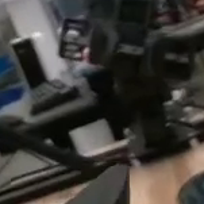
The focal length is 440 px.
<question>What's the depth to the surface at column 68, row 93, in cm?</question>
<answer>roughly 146.9cm</answer>
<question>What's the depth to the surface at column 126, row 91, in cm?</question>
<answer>roughly 76.3cm</answer>
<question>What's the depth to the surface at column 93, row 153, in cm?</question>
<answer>roughly 99.9cm</answer>
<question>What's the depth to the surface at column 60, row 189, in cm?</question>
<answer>roughly 87.2cm</answer>
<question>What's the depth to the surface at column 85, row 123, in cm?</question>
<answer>roughly 137.8cm</answer>
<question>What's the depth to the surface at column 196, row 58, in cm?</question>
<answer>roughly 62.1cm</answer>
